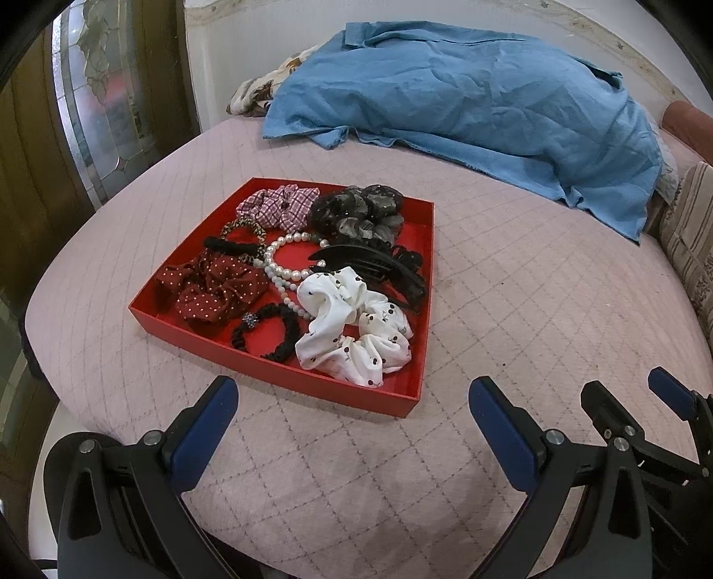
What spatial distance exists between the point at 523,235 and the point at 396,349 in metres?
0.286

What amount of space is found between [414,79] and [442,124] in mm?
121

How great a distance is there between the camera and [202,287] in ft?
0.680

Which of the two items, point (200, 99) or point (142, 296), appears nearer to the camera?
point (142, 296)

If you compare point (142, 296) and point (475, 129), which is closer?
point (142, 296)

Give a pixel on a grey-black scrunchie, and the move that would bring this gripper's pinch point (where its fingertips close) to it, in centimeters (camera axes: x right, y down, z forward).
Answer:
[357, 214], offset (0.3, -11.3, 11.8)

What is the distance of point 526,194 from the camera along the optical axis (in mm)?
414

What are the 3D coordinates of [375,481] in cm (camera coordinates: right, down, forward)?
(1.4, 11.4, 14.3)

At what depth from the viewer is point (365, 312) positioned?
0.651 ft

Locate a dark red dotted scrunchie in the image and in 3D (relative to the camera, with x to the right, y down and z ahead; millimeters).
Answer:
[214, 285], at (-119, -11, 212)

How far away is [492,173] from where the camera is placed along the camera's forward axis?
445 millimetres

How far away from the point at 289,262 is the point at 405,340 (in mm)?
139

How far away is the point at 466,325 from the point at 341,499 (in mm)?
172

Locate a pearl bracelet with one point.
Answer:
[285,263]

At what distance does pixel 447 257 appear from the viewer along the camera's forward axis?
0.928 ft

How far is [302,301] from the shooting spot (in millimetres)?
180

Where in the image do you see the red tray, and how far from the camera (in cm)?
(285, 379), 16.6 cm

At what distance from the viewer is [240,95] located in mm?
623

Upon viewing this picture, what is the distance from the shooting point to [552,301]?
0.251 m

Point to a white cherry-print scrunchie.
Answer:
[357,330]

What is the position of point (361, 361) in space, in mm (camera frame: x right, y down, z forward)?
(5, 39, 167)
